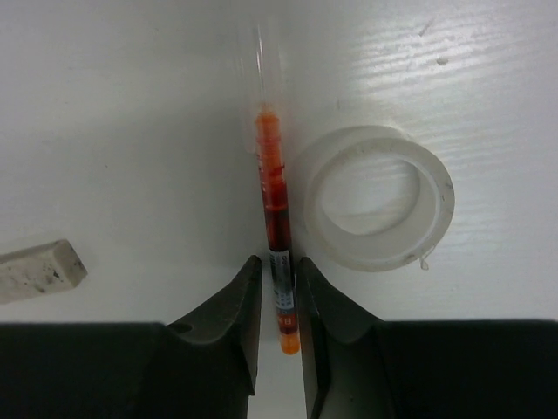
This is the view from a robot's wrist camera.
Q: How far away from the viewer does the red pen located at <272, 187> sit?
A: 37 mm B: 126 mm C: 69 mm
A: B
Q: Say whether the pale block located at <37, 267> is located less than 60 mm from the camera that shot this.
A: Yes B: No
A: B
Q: Which of these is closer to the viewer: point <371, 71> or point <207, 196>?
A: point <371, 71> B: point <207, 196>
A: A
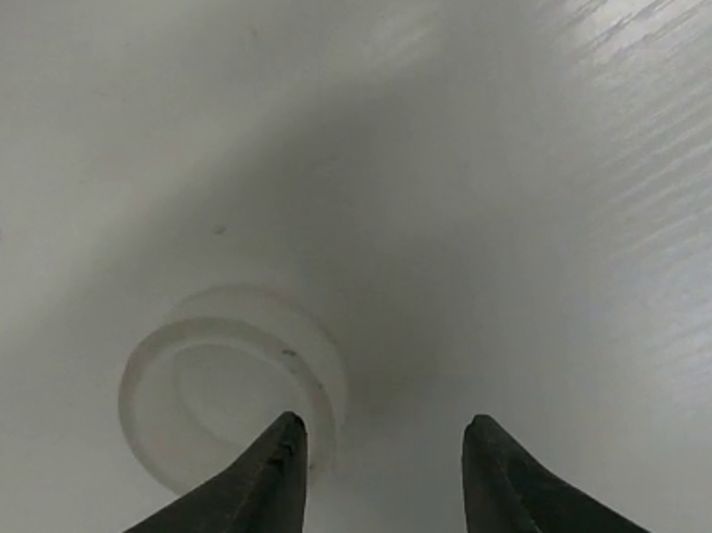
Q: How far away from the viewer does the white tape roll located at <235, 381> sit?
A: 175 mm B: 106 mm C: 288 mm D: 473 mm
A: A
Q: Say whether point <321, 281> is located less than 300 mm from the camera that shot this.
A: No B: Yes
A: B
